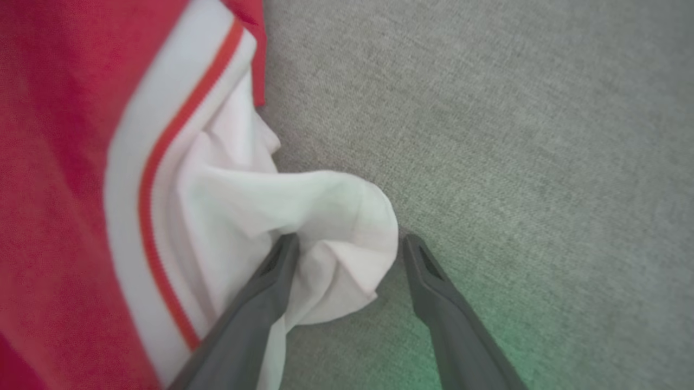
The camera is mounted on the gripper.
<question>At what distance from the camera does pixel 568,196 appear?
1: 5 centimetres 2: 10 centimetres</question>
<answer>2: 10 centimetres</answer>
<question>I'd like to know how much farther pixel 585,101 is than pixel 535,311 from where the camera is. (in centimetres) A rough figure will do.</question>
<answer>2 centimetres</answer>
<question>Tell me the distance from the viewpoint to pixel 309,371.
1: 5 centimetres 2: 9 centimetres 3: 3 centimetres 4: 16 centimetres</question>
<answer>2: 9 centimetres</answer>
